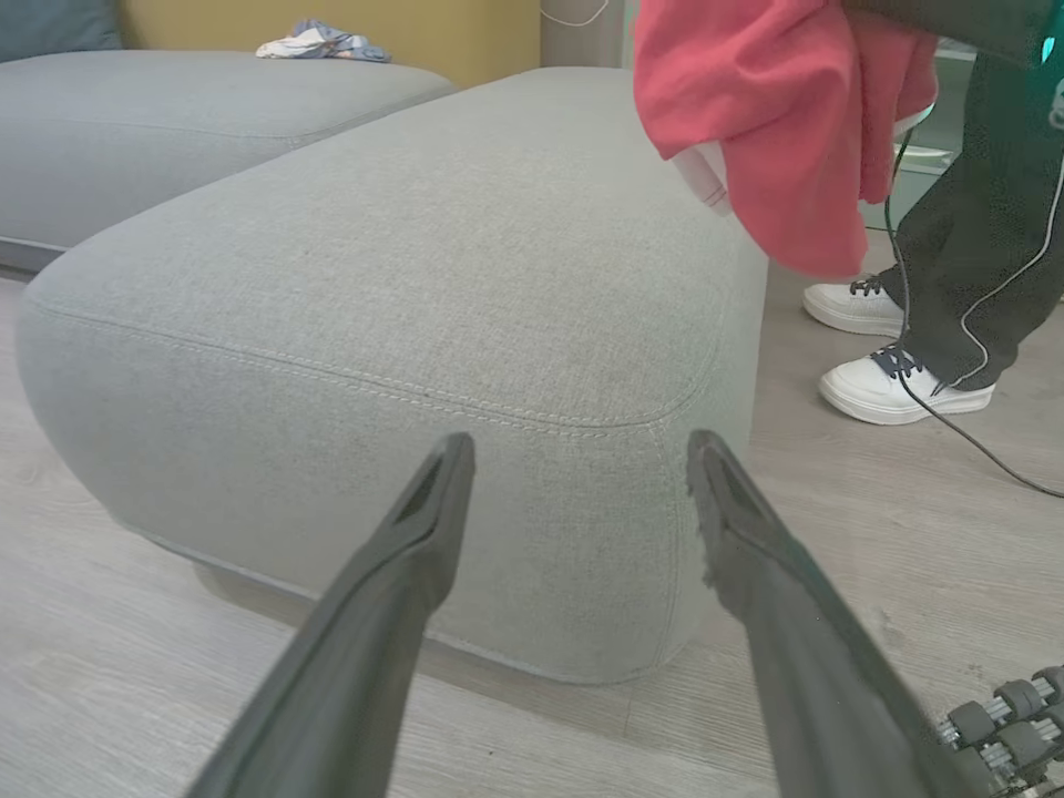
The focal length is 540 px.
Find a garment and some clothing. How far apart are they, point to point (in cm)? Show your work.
Garment: at (784, 79), depth: about 18.6 cm
Clothing: at (316, 40), depth: about 104.0 cm
Offset in the image plane: about 83.0 cm
Depth offset = 104.0 - 18.6 = 85.4 cm
Total distance = sqrt(offset in the image plane^2 + depth offset^2) = sqrt(83.0^2 + 85.4^2) = 119.1 cm
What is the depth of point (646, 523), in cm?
31.2
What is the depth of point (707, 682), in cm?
51.3
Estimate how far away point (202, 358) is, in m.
0.33
